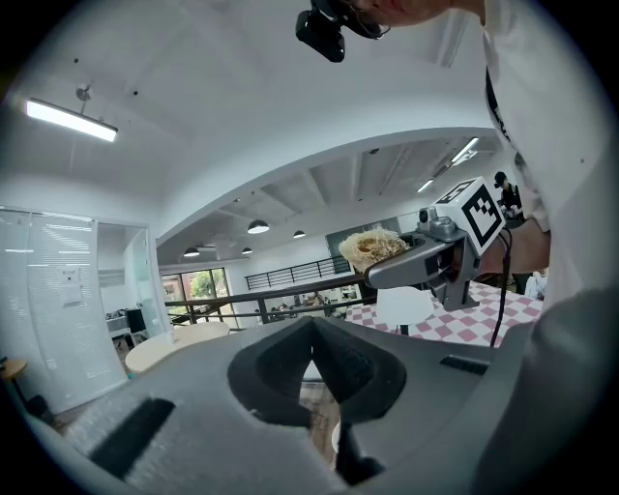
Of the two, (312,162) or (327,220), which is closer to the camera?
(312,162)

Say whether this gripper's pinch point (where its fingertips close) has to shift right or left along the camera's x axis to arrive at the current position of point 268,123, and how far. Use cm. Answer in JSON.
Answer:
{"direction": "left", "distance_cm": 48.5}

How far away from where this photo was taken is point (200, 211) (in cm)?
166.8

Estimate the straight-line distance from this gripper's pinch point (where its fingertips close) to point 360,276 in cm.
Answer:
121.1

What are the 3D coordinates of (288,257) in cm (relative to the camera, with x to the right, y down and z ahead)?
(-112.5, 65.6, 792.3)

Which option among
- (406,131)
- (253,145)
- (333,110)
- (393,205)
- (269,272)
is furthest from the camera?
(269,272)

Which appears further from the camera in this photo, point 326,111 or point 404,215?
point 404,215

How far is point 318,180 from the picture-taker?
491.1cm

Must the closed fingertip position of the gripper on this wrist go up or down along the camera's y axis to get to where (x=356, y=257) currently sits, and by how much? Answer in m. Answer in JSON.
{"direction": "up", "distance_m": 0.039}

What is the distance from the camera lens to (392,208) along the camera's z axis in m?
6.893

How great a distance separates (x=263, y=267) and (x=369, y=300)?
7.731 m

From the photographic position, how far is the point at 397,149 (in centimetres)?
342.6

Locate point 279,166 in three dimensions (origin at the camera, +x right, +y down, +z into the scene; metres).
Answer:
(-0.300, -0.787, 1.336)

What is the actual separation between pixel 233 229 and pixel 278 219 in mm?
2259

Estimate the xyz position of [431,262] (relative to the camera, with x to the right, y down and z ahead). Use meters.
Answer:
(0.127, 0.017, 0.125)

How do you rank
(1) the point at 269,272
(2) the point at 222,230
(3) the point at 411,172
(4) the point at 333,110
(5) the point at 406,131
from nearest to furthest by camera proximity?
(5) the point at 406,131, (4) the point at 333,110, (3) the point at 411,172, (2) the point at 222,230, (1) the point at 269,272

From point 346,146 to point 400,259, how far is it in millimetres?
1466

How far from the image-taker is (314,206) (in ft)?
23.518

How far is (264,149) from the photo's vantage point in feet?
4.549

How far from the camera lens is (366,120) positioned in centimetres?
111.4

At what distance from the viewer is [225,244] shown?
5594 millimetres

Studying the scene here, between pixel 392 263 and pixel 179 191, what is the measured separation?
2835 mm

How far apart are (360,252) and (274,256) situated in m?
8.184

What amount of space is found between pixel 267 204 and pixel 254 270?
447.3 cm

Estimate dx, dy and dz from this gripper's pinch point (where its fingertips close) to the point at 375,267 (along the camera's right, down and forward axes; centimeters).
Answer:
(6.1, -3.1, 3.4)

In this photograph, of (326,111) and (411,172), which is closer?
(326,111)

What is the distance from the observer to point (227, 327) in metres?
1.201
